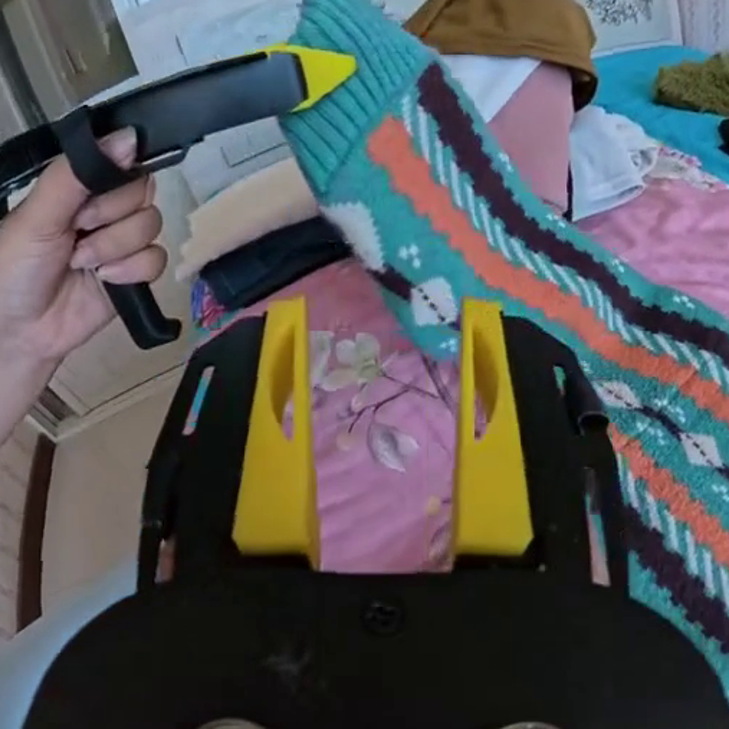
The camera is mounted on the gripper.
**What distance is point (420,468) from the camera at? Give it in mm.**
Close to 353 mm.

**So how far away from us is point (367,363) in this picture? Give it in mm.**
440 mm.

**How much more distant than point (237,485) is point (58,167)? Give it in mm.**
Depth difference is 52 mm.

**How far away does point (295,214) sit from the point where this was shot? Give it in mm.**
I'd say 591 mm.

